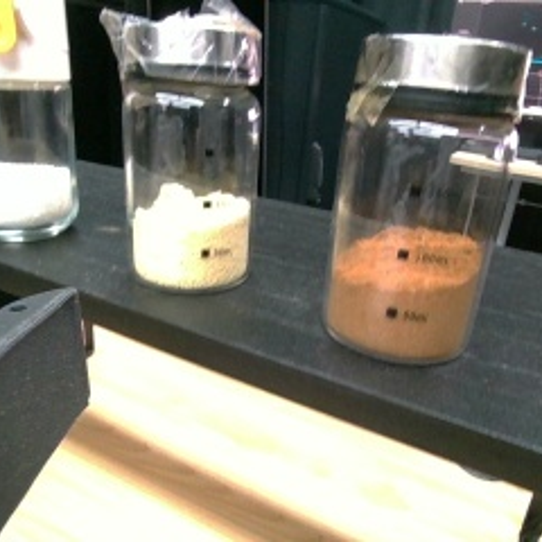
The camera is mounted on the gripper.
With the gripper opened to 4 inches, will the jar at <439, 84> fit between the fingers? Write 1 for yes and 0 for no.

1

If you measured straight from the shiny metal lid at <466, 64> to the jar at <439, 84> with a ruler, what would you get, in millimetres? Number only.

9

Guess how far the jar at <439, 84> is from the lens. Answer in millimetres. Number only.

143

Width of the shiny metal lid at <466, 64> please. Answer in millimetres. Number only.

15

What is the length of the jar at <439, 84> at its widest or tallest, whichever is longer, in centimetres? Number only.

10.5

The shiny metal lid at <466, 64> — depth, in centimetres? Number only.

14.0

